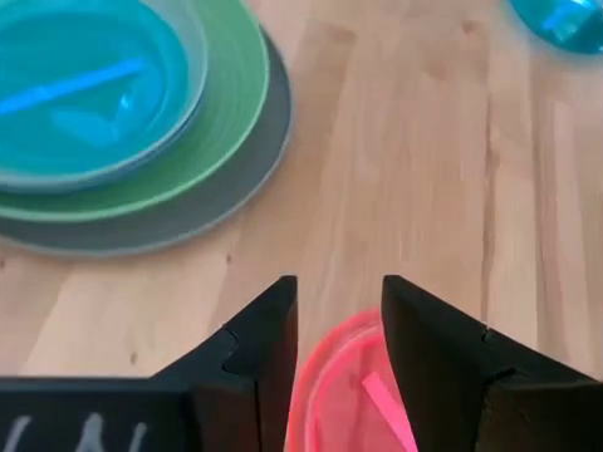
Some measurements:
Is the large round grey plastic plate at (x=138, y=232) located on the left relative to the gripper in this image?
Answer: yes
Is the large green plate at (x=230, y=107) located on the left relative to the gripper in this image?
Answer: yes
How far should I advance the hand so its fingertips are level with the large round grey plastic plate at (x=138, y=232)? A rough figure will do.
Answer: about 138 millimeters
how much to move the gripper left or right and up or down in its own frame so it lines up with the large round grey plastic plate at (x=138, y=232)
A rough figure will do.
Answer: left: 112 millimeters; down: 32 millimeters
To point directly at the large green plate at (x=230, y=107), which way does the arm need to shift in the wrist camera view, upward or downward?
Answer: up
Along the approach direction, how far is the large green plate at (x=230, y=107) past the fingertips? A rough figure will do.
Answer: about 204 millimeters
